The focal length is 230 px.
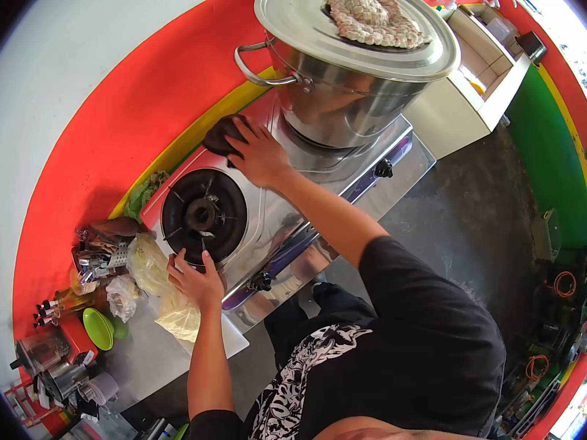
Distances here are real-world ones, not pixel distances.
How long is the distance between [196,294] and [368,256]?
36.7 cm

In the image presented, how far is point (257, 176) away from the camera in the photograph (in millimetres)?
461

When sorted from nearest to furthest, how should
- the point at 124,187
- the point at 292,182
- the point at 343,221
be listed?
the point at 343,221 < the point at 292,182 < the point at 124,187

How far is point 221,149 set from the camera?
0.490 metres

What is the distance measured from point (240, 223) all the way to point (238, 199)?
0.177 feet

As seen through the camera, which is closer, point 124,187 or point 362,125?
point 362,125

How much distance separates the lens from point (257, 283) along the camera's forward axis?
523 mm

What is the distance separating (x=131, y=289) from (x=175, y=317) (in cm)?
24.6

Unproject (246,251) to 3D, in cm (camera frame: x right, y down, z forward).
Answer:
(-10.8, 7.2, 50.0)

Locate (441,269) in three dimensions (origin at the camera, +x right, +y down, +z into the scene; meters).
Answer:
(1.042, 0.352, 1.315)

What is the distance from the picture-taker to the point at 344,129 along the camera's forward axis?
45.8 cm

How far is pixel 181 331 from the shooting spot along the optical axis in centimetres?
48.1

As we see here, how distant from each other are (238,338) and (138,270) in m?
0.344

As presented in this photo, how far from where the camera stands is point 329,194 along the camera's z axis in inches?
15.83

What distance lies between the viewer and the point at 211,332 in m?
0.385

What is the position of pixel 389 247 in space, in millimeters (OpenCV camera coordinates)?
(147, 43, 322)

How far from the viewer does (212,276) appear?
0.462 metres

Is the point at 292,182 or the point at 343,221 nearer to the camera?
the point at 343,221

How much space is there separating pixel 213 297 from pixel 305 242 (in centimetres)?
24.7

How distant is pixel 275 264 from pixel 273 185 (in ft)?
0.631

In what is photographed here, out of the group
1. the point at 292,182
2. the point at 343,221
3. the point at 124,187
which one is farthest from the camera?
the point at 124,187

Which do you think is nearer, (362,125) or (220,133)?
(362,125)

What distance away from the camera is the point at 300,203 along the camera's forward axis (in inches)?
16.78
